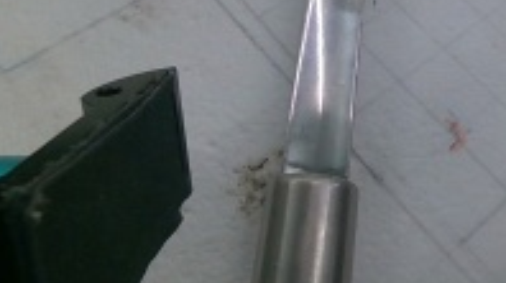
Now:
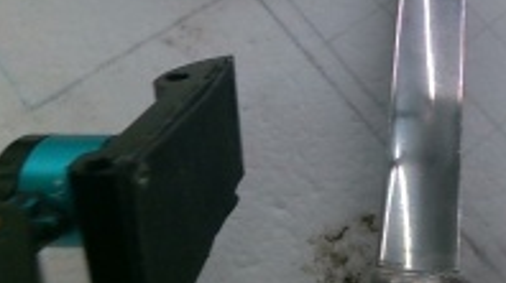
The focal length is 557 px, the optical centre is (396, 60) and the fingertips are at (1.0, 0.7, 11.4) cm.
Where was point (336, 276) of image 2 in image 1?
[255, 197]
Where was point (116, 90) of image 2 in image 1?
[77, 56]
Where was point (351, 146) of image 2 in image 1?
[274, 97]
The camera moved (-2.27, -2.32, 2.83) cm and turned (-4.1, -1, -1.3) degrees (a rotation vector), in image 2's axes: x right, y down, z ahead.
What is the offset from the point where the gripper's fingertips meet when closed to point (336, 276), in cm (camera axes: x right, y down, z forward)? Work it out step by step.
Match in image 1: (255, 197)
Lens distortion: small
Without the rotation = (255, 197) rotated by (4.1, 1, 1.3) degrees = (265, 152)
Disparity in y = 152 - 276 = -124 px
Pixels from centre = 152 - 60 = 92 px
Depth = (focal length * move down - pixels from centre * move ahead) / disparity = (557 * (-2.32) - 92 * 2.83) / (-124) = (-1292.24 - 260.36) / (-124) = -1552.6 / (-124) = 12.5 cm
Right of the camera = (x - centre x) * depth / focal length = (336 - 396) * 12.5 / 557 = -1.3 cm
Down from the camera = (y - centre y) * depth / focal length = (276 - 60) * 12.5 / 557 = 4.8 cm
From the fingertips = (right, down, depth) - fingertips = (-1.3, 4.8, 12.5) - (1.0, 0.7, 11.4) = (-2.3, 4.1, 1.1) cm
Between the fingers? no
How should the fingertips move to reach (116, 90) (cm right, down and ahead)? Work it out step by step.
Match in image 1: (77, 56)
Lens distortion: small
Without the rotation = (77, 56) rotated by (4.1, 1, 1.3) degrees = (89, 9)
Disparity in y = 9 - 90 = -81 px
Pixels from centre = 9 - 60 = -51 px
Depth = (focal length * move down - pixels from centre * move ahead) / disparity = (557 * (-2.32) - (-51) * 2.83) / (-81) = (-1292.24 - (-144.33)) / (-81) = -1147.91 / (-81) = 14.2 cm
Right of the camera = (x - centre x) * depth / focal length = (116 - 396) * 14.2 / 557 = -7.1 cm
Down from the camera = (y - centre y) * depth / focal length = (90 - 60) * 14.2 / 557 = 0.8 cm
From the fingertips = (right, down, depth) - fingertips = (-7.1, 0.8, 14.2) - (1.0, 0.7, 11.4) = (-8.1, 0.1, 2.8) cm
Between the fingers? no
